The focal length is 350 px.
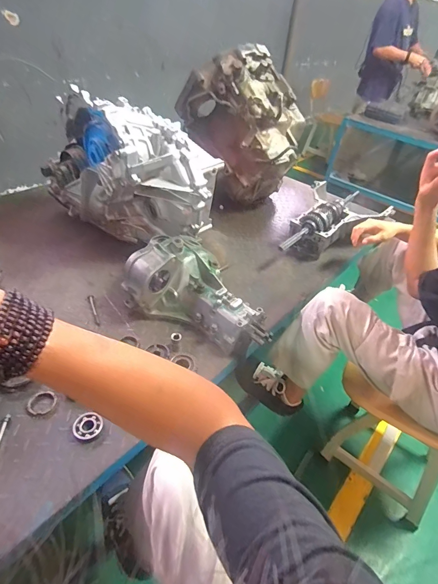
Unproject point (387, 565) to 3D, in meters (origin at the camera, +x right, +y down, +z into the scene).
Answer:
(0.524, 0.852, 1.076)

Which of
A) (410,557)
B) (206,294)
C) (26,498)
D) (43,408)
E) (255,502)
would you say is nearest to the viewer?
(255,502)

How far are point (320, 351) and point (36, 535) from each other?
72.4 cm

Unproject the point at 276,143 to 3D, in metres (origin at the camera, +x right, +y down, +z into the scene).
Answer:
(0.202, -0.526, 1.223)

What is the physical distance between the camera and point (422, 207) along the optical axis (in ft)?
2.865

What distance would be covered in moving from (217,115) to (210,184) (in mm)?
405

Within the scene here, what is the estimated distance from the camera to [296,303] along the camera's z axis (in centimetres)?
97.4

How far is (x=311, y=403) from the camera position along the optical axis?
61.76 inches

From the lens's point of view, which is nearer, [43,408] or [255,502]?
[255,502]

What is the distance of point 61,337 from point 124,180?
2.209 feet

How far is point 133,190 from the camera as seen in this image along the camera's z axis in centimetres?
89.4

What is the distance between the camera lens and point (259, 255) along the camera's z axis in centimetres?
113.7

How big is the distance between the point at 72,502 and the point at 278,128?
1221 millimetres

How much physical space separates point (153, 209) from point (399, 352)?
767mm

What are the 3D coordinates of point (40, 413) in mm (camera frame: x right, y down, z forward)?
(-336, 228, 651)

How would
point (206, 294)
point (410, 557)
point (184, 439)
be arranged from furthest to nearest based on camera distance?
point (410, 557)
point (206, 294)
point (184, 439)

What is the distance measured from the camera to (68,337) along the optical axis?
27.5cm

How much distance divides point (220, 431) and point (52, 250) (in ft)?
3.096

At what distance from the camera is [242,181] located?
1.267 meters

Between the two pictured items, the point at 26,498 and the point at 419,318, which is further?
the point at 419,318

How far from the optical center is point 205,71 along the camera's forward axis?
1135 mm

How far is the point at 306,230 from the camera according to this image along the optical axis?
3.589 feet

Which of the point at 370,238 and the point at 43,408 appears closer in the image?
the point at 43,408
